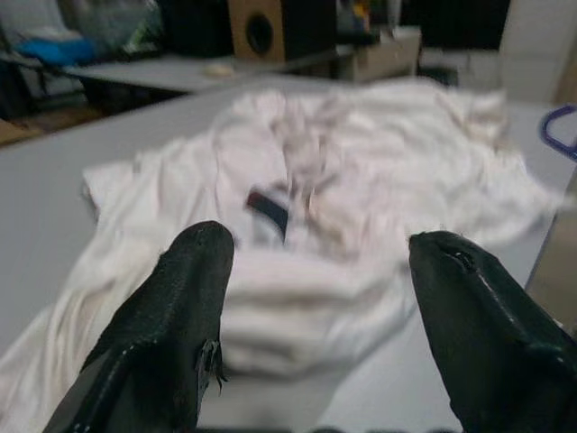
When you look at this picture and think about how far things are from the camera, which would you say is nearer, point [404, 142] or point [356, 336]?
Point [356, 336]
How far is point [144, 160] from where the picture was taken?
46.3 centimeters
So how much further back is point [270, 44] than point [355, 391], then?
86.5 centimeters
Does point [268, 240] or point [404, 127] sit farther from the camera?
Point [404, 127]
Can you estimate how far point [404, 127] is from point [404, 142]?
2.4 centimeters
